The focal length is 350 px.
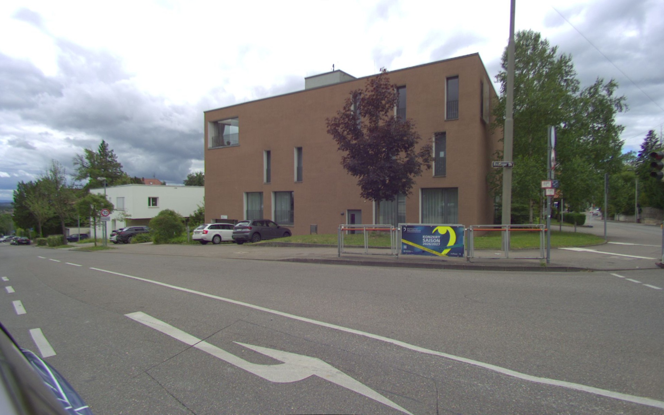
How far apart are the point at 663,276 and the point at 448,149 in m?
13.1

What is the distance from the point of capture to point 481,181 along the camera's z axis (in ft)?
67.4

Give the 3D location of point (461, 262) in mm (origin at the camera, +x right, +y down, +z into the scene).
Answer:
(3875, 1563, 9899)

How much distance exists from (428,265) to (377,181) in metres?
6.39

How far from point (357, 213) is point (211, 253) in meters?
10.0

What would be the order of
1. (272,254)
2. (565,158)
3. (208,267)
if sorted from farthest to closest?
(565,158)
(272,254)
(208,267)

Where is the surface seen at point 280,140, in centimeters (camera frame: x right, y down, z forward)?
(-359, -498, 2669)

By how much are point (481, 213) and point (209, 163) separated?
75.1ft

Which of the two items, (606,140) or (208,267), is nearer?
(208,267)

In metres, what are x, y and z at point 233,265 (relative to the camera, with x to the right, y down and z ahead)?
(-3.27, 2.01, 12.03)

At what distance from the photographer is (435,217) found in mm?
21081

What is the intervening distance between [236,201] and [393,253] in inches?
777

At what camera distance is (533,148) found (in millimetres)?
20408

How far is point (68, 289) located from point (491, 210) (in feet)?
79.3

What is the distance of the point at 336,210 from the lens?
24.1 m

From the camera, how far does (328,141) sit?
2440cm

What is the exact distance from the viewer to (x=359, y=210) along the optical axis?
23.2m

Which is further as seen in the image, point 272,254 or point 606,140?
point 606,140

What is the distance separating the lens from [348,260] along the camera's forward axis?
1105cm

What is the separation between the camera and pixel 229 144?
3074 cm

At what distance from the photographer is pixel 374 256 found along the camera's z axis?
38.5ft

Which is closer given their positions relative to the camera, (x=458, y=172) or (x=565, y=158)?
(x=458, y=172)

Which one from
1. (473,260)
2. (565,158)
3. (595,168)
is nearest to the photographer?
(473,260)
